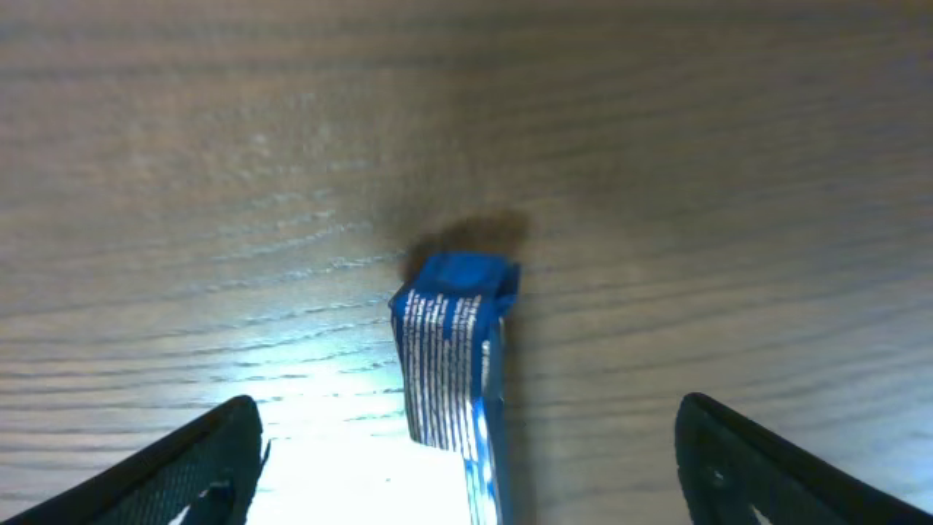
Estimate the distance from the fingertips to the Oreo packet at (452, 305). 3.1 centimetres
